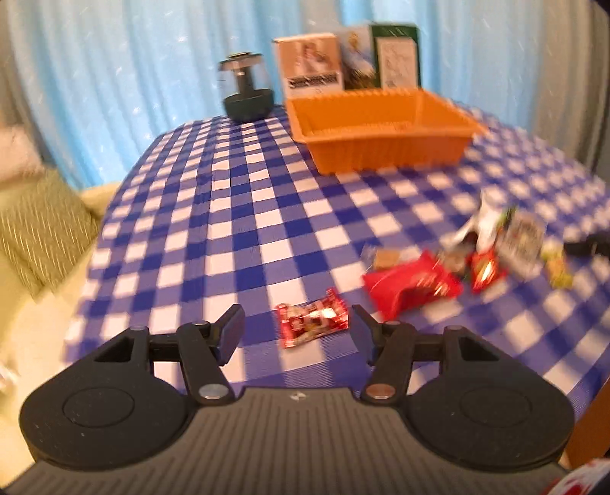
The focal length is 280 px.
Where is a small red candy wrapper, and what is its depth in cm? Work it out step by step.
Position in the image: (304, 323)
Opposite edges: (279, 327), (346, 306)
Apparent size = sqrt((346 - 279)^2 + (327 - 306)^2) = 70 px
Actual size: about 5.0 cm
Depth = focal length * actual size / apparent size = 280 * 5.0 / 70 = 20.0 cm
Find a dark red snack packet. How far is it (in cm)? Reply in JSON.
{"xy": [486, 269], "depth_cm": 19.5}
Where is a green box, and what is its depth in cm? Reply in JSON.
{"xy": [380, 55], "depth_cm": 46.7}
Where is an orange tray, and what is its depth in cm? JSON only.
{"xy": [384, 139], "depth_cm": 32.0}
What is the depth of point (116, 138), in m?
0.948
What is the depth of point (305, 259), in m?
0.259
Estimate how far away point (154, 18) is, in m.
0.636
